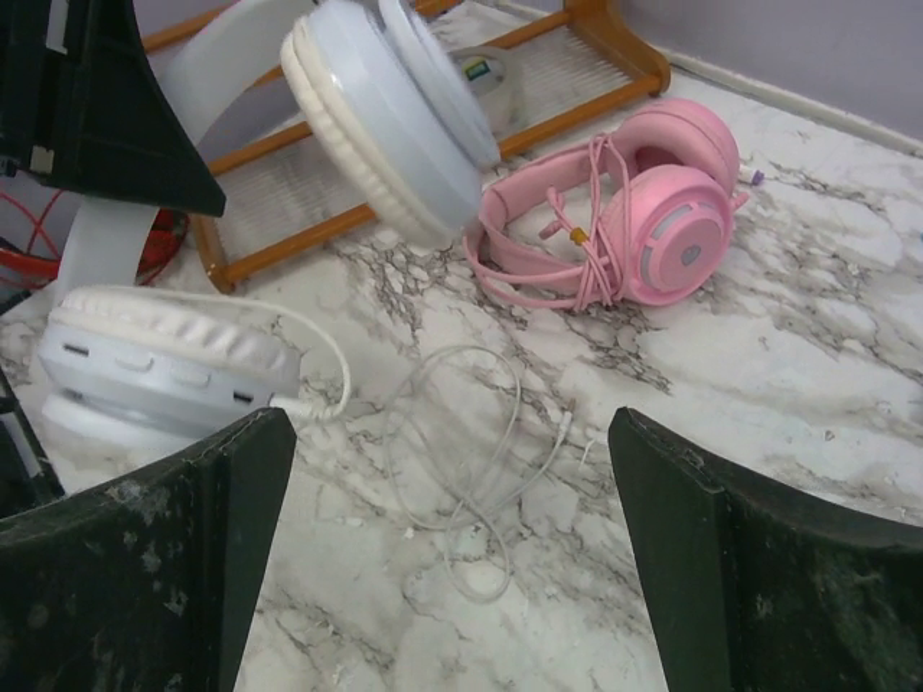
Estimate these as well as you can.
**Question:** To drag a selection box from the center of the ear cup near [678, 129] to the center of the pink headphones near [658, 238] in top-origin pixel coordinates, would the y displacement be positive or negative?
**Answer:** Positive

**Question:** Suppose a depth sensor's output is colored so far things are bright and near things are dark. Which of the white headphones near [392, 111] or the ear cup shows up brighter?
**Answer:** The ear cup

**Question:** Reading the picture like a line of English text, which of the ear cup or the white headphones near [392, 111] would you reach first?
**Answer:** The white headphones

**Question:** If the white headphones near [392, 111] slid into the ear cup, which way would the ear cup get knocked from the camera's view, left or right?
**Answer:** Right

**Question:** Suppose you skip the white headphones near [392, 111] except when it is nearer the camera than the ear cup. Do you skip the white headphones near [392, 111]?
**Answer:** No

